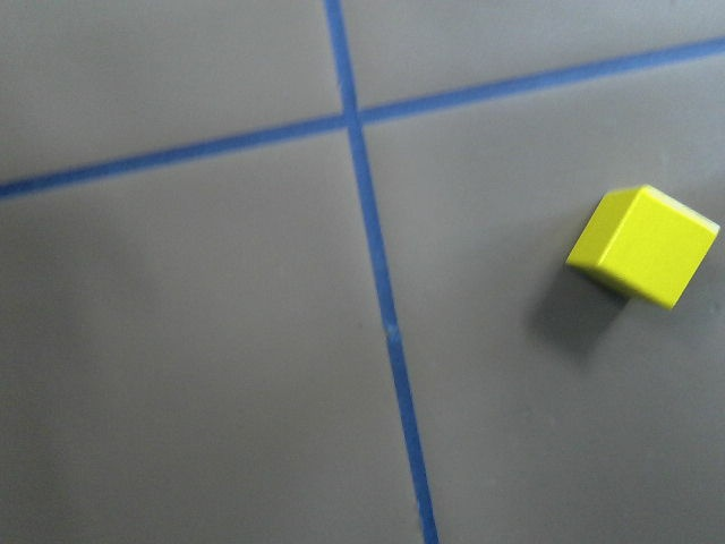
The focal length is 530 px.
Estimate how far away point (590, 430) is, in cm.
34.2
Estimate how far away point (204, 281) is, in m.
0.34
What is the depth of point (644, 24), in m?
0.32
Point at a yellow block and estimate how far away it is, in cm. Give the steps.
Pixel: (642, 244)
Endpoints: (593, 215), (693, 273)
Size in the image = sqrt((693 - 593)^2 + (273 - 215)^2) = 116 px
Physical size: about 6.3 cm
Depth = focal length * physical size / size in the image = 530 * 6.3 / 116 = 28.8 cm
